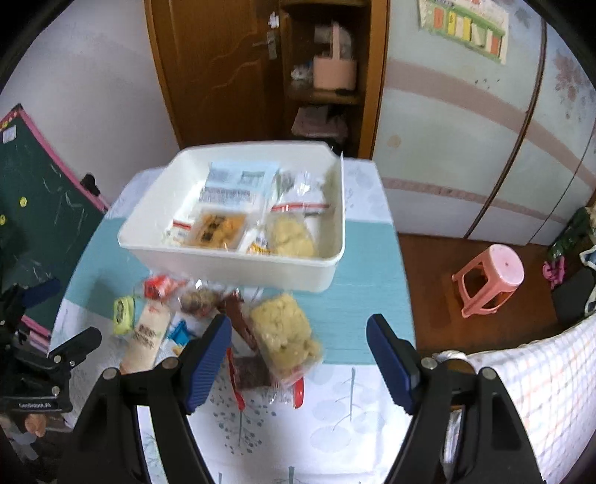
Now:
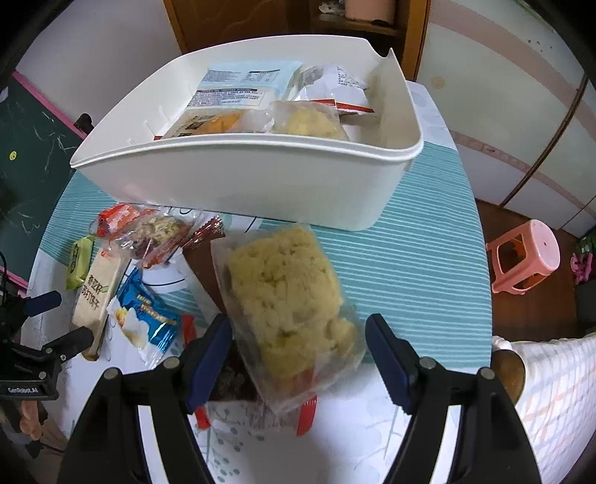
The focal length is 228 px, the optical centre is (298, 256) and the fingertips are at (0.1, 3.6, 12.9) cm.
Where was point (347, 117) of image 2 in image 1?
[311, 214]
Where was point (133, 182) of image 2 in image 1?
[172, 264]
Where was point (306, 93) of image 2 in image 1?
[284, 199]
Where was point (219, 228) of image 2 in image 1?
[238, 295]
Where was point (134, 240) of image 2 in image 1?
[183, 302]
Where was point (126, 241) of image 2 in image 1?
[175, 303]
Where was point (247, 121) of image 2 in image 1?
[247, 222]
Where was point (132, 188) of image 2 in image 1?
[171, 267]
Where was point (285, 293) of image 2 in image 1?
[282, 328]
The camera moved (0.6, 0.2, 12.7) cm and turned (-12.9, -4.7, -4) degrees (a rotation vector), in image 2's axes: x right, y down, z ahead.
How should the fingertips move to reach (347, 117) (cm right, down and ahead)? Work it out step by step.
In image 1: (311, 214)
Lens distortion: too large to triangulate
Estimated depth ~ 20.6 cm
Right of the camera ~ 5.2 cm
Down from the camera ~ -14.8 cm
From the fingertips = (right, down, depth) - fingertips = (5.2, -14.8, 20.6) - (0.1, 3.6, 12.9) = (5.1, -18.4, 7.7) cm
Would the fingertips close on that exact spot? no
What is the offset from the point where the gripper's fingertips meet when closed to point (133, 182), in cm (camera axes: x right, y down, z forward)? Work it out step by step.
In image 1: (172, 264)
Lens distortion: too large to triangulate
Estimated depth ~ 14.9 cm
Right of the camera ~ -14.1 cm
Down from the camera ~ -6.3 cm
From the fingertips = (right, down, depth) - fingertips = (-14.1, -6.3, 14.9) - (0.1, 3.6, 12.9) = (-14.2, -9.9, 2.0) cm
Would the fingertips close on that exact spot? no
